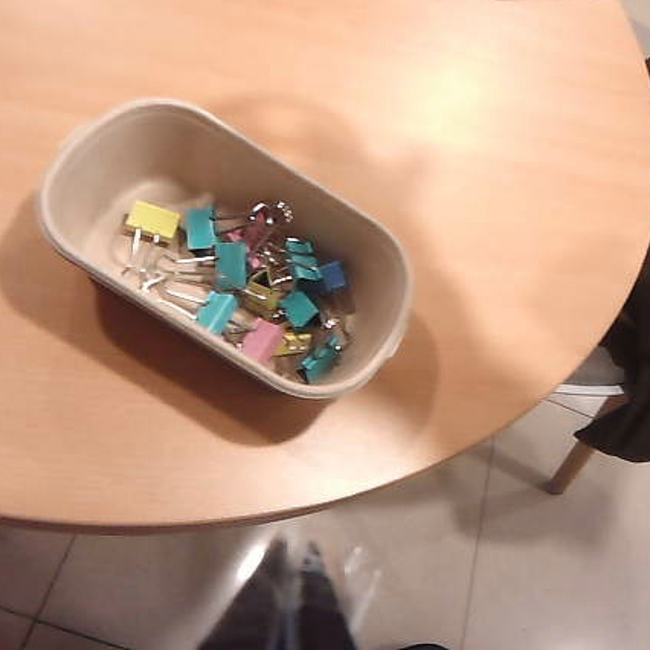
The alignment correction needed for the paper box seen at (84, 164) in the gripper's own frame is 13 cm to the left and 4 cm down.
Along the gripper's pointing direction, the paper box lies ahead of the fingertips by 27 cm.
